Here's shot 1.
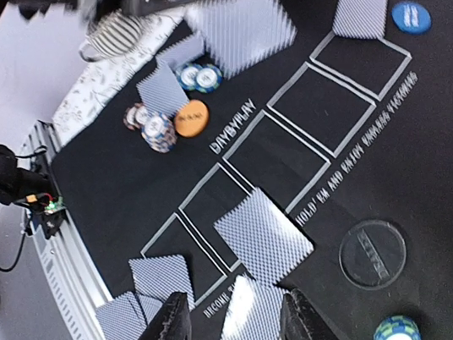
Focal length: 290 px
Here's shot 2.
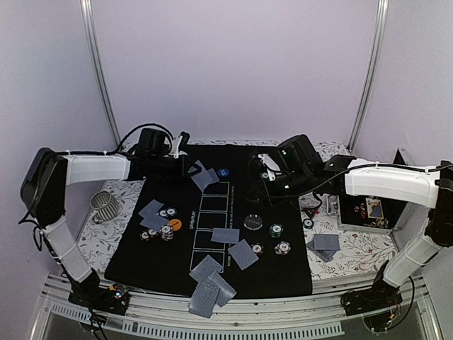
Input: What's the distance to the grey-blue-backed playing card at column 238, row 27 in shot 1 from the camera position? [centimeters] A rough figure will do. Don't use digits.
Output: Nineteen centimetres
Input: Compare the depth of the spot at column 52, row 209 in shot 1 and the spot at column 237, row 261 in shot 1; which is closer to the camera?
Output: The spot at column 237, row 261 in shot 1
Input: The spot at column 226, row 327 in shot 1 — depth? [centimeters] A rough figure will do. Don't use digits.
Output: Twenty-six centimetres
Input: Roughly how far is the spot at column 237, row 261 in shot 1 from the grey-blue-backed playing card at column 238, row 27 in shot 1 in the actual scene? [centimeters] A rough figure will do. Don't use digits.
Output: Twenty-two centimetres
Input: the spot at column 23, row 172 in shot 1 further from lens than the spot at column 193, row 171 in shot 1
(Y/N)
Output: Y
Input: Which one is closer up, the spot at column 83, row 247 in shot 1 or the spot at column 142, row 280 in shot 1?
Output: The spot at column 142, row 280 in shot 1
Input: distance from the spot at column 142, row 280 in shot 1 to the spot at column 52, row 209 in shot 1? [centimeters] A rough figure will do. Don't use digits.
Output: Twenty-three centimetres
